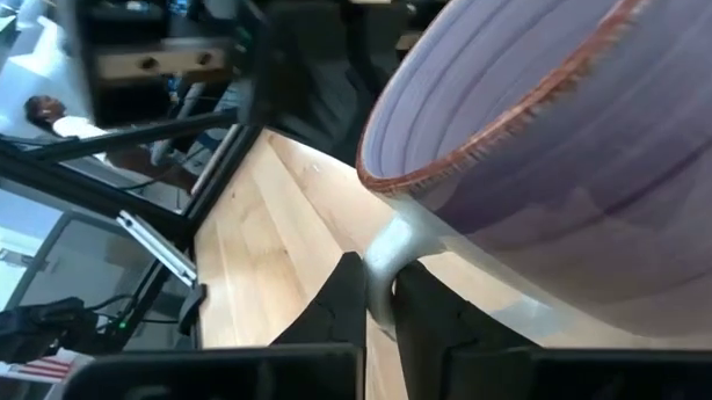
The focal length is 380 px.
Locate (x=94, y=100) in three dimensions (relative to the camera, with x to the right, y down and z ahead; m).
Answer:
(-0.089, -0.034, 0.127)

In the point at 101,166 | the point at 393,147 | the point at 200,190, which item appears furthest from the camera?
the point at 200,190

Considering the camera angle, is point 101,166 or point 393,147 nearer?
point 393,147

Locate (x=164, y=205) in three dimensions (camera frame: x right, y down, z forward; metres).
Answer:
(-0.300, 0.009, 0.582)

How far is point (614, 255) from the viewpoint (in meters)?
0.076

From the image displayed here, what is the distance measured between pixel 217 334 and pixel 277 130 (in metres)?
0.287

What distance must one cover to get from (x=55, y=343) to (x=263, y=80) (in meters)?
0.656

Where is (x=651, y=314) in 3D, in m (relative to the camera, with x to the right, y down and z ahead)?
(0.071, 0.028, 0.091)

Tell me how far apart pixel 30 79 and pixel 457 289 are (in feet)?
16.255

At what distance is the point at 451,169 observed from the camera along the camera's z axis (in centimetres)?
6.7

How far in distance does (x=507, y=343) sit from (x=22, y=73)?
5055 millimetres

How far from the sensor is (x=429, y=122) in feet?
0.417

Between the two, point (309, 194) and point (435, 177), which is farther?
point (309, 194)

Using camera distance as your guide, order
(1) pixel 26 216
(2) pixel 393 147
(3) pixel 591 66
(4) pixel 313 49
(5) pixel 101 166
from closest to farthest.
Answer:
1. (3) pixel 591 66
2. (2) pixel 393 147
3. (4) pixel 313 49
4. (5) pixel 101 166
5. (1) pixel 26 216

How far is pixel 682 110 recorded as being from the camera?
0.059 m

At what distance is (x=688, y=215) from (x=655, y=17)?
0.125 feet

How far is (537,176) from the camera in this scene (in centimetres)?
6.5

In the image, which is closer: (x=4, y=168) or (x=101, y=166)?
(x=4, y=168)

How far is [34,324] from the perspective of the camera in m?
0.538

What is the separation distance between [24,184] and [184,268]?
22.1 cm

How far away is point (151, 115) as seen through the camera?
145 mm

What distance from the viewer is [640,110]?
0.058 metres

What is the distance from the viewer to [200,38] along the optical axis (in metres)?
0.134
